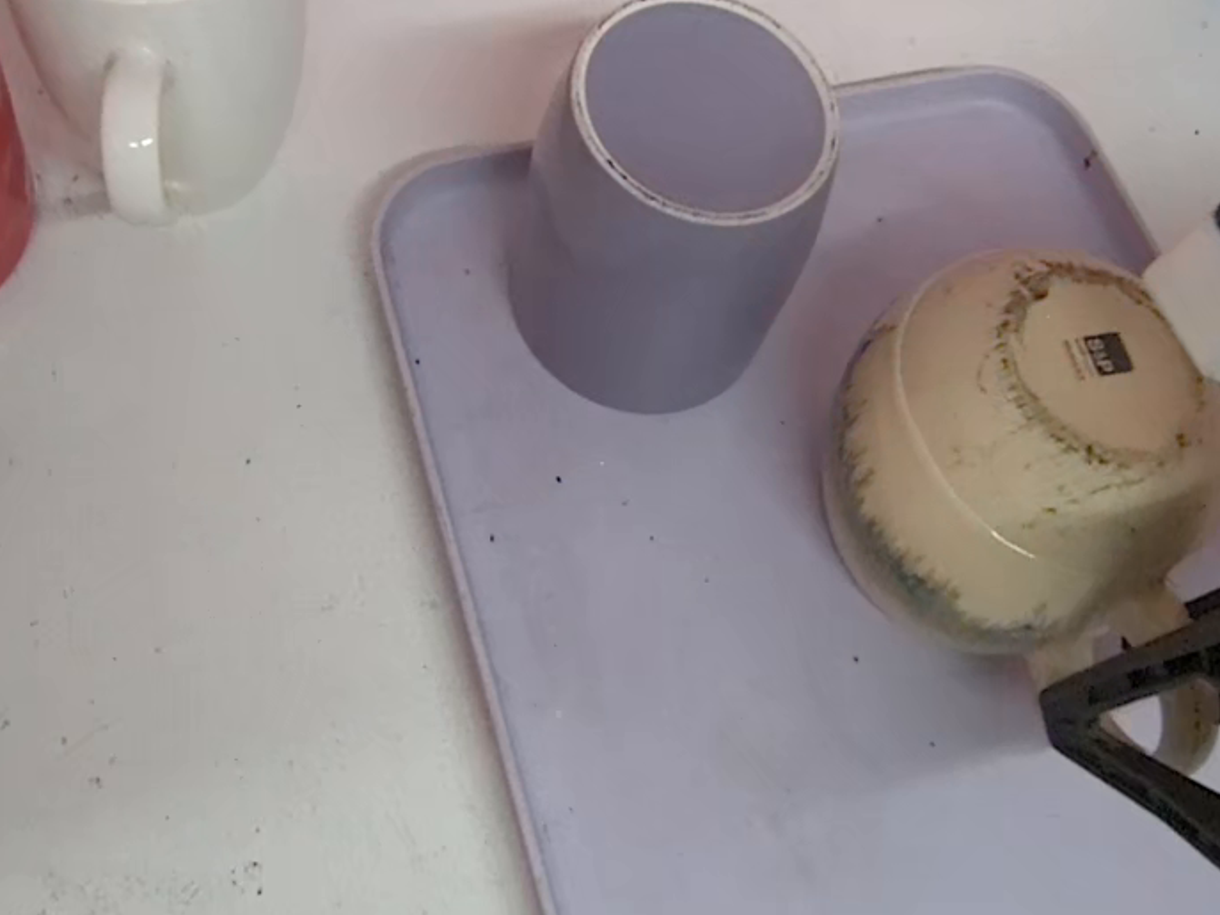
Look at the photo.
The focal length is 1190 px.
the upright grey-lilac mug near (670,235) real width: 7.9 cm.
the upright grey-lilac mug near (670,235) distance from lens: 30.2 cm.
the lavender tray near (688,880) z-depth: 31.5 cm.
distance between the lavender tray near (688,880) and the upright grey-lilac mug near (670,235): 15.8 cm.
